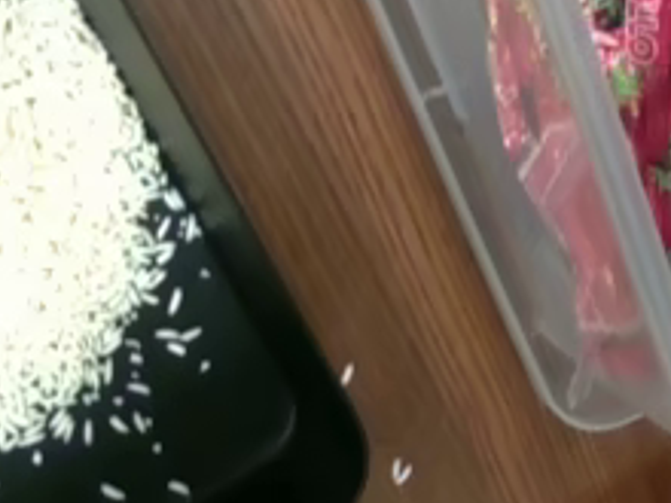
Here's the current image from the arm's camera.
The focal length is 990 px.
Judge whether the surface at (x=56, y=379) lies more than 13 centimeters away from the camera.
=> Yes.
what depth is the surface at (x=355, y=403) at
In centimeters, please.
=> Close to 29.1 centimeters.
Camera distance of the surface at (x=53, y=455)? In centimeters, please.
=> It's roughly 26.9 centimeters from the lens.
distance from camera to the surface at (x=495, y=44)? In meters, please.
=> Its depth is about 0.267 meters.
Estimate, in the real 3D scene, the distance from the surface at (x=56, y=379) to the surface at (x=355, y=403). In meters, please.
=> It's about 0.084 meters.
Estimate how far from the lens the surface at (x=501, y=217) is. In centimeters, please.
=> It's roughly 28.9 centimeters from the lens.
